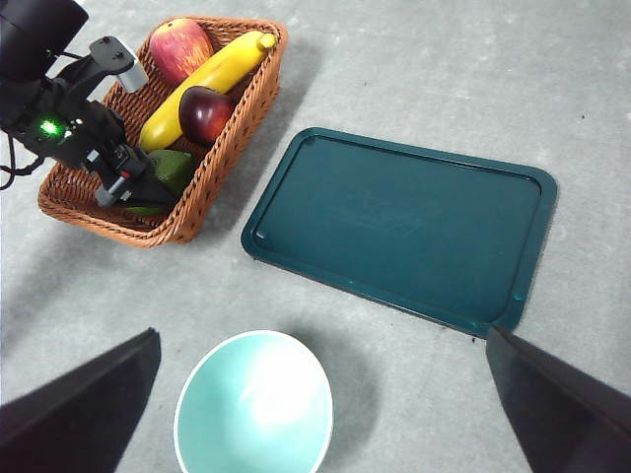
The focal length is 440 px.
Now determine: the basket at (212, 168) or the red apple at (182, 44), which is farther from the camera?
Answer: The red apple
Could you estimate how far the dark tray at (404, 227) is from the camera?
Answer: 16.2 inches
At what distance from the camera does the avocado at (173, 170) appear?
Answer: 17.7 inches
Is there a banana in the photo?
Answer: Yes, there is a yellow banana.
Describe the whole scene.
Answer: A black robot gripper with a green light reaches into a brown woven basket of fruit at the upper left of a grey surface. A dark teal rectangular tray lies to the right of the basket, and a pale mint-green round dish sits near the bottom. Two dark, blurry shapes show at the lower left and lower right edges of the view.
